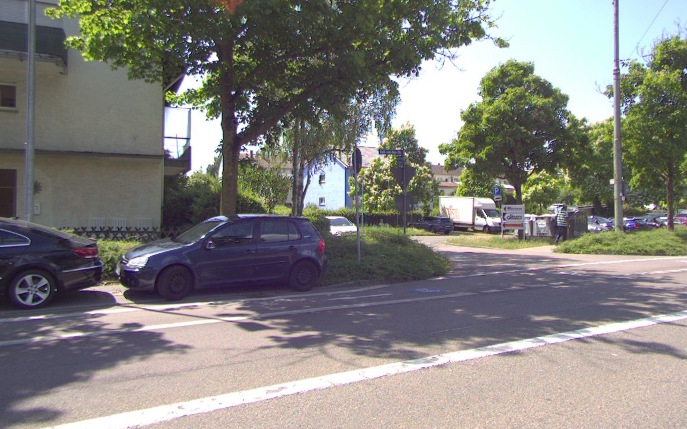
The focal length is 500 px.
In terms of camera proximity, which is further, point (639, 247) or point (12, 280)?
point (639, 247)

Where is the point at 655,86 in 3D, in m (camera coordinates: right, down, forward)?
(13.93, -5.49, 22.54)

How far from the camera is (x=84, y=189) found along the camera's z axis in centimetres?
1681

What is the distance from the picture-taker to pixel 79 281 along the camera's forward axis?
8307 mm

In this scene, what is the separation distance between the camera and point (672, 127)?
77.5ft

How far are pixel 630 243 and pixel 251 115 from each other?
16.3 meters

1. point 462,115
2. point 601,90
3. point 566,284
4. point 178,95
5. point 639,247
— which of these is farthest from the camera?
point 462,115

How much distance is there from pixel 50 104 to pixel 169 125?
4041 mm

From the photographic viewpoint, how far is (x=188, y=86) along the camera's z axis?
14683 mm

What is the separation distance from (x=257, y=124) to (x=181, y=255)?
4815mm

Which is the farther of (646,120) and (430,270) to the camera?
(646,120)

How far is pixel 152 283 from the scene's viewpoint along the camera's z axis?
9.22 m

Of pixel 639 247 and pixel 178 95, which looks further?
pixel 639 247

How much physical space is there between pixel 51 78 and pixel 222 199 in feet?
28.4

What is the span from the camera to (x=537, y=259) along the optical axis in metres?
15.7

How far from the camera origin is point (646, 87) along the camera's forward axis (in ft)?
74.2

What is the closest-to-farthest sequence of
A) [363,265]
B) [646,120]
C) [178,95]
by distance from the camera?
[363,265] → [178,95] → [646,120]

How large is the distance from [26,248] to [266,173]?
17.2 meters

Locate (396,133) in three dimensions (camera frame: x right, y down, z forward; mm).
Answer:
(4788, -7124, 45419)

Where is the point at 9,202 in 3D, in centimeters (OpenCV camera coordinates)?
(-1082, -38, 1590)

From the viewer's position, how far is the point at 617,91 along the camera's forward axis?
2519cm

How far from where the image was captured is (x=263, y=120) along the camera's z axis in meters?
12.6

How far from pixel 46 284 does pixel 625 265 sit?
13546mm
